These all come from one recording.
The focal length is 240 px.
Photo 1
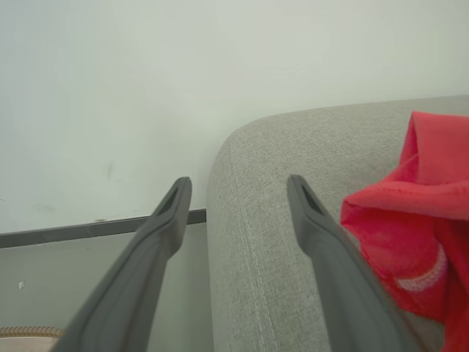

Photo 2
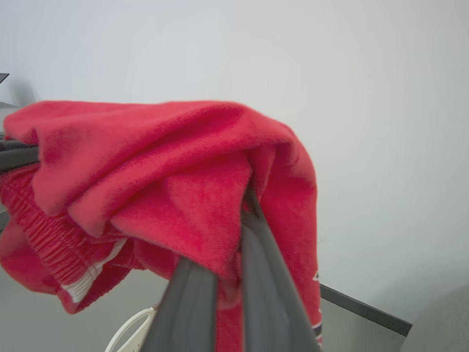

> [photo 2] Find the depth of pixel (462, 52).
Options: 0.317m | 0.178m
0.317m
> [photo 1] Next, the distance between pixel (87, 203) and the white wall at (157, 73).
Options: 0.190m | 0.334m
0.334m
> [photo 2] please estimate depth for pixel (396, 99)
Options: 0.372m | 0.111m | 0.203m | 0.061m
0.372m
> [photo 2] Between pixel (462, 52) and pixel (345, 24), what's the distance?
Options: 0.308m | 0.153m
0.153m
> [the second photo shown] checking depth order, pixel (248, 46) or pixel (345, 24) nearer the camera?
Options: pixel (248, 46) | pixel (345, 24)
pixel (345, 24)
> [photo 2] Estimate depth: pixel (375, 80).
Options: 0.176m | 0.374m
0.374m
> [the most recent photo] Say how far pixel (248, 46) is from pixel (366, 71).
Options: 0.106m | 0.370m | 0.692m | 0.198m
0.198m
